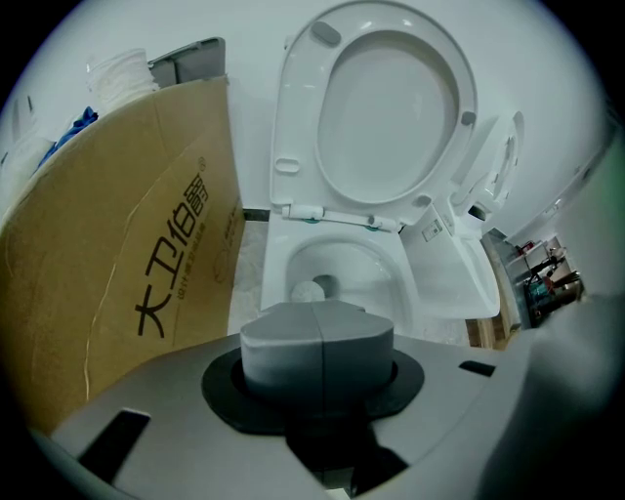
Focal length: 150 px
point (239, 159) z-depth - 18.5 inches
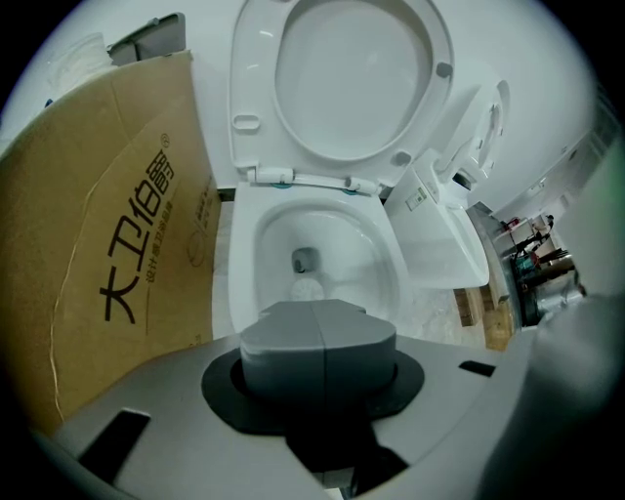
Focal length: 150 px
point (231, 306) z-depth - 7.2 inches
